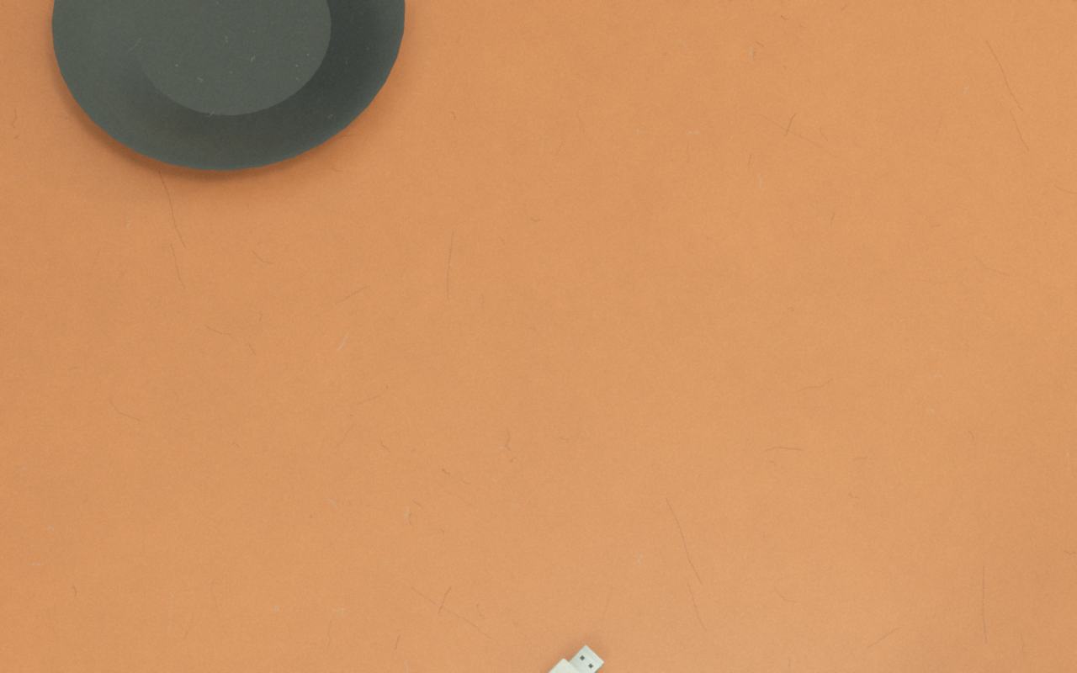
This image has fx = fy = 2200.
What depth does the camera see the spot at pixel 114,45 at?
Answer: 44.1 inches.
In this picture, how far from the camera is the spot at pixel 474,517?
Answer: 40.7 inches.
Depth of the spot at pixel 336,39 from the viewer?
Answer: 44.3 inches.
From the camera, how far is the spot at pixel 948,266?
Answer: 42.8 inches.
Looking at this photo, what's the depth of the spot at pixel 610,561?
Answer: 40.4 inches.
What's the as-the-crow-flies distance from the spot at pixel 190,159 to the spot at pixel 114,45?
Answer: 3.3 inches.
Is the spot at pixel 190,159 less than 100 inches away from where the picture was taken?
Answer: Yes.
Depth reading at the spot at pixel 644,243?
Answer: 42.9 inches.
